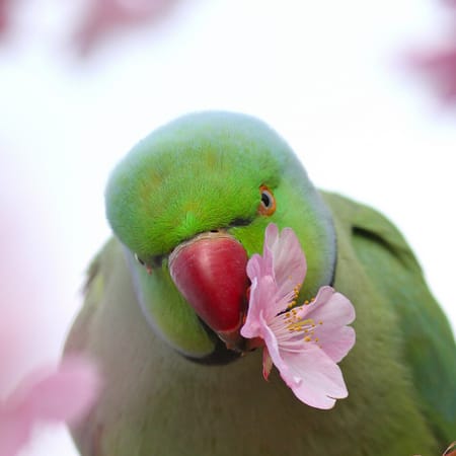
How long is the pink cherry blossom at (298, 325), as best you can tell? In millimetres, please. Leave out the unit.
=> 34
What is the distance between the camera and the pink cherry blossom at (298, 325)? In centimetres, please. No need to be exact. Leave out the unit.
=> 23
